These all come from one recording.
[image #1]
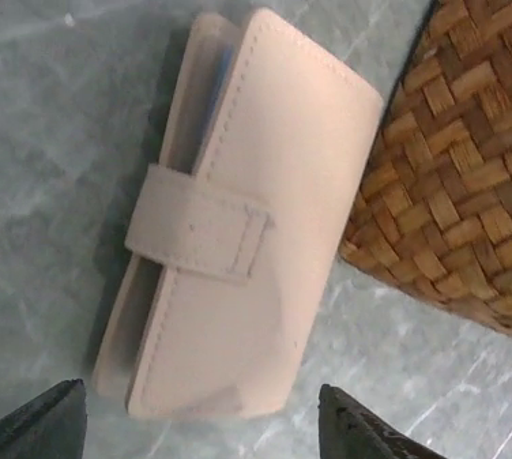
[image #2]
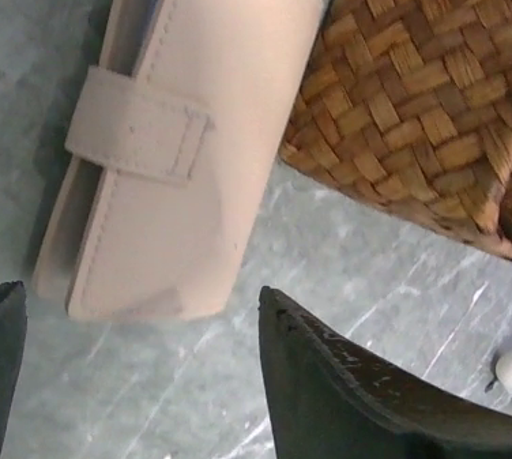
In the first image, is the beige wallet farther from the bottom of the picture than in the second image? no
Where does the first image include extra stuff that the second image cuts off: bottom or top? top
